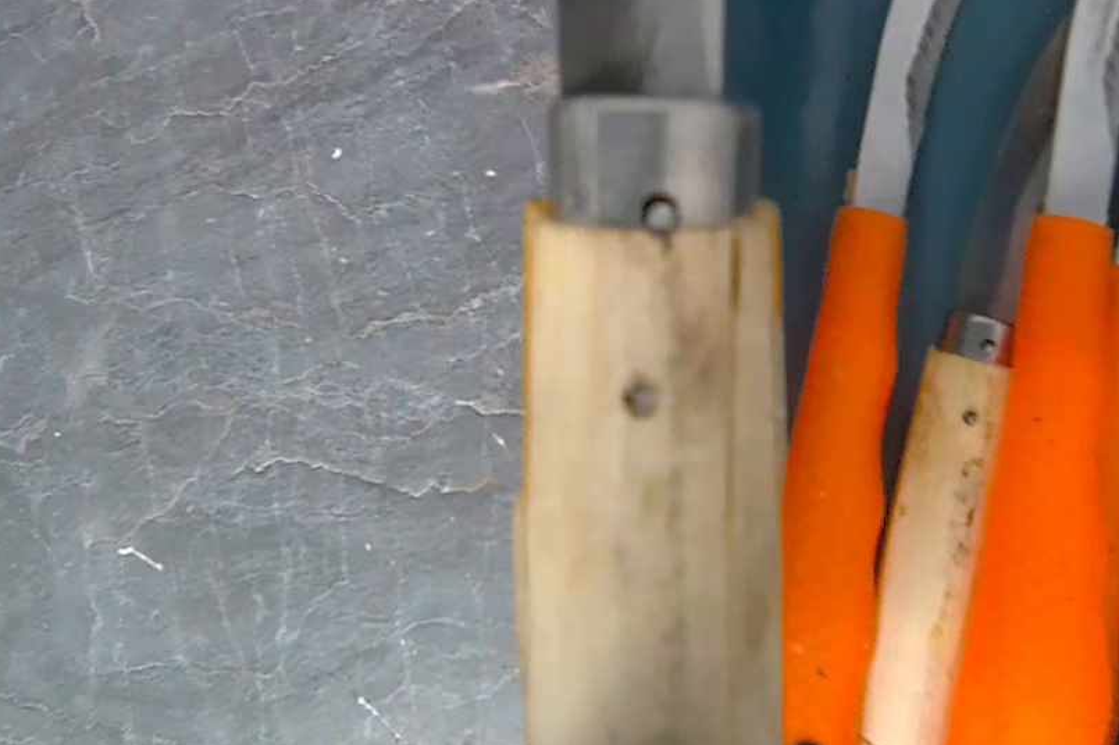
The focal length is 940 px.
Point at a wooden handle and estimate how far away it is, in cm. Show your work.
Location: (652, 669)
Endpoints: (521, 654), (780, 654)
Apparent span = 780 - 521 = 259 px
True span ~ 2.0 cm
Distance from the camera = focal length * true span / apparent span = 940 * 2.0 / 259 = 7.3 cm
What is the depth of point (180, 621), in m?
0.264
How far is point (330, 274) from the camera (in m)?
0.258
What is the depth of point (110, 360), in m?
0.275
